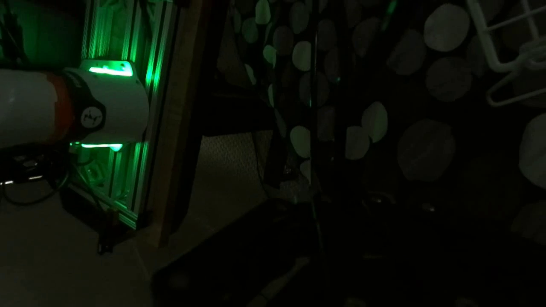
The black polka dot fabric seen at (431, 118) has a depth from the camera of forty centimetres.
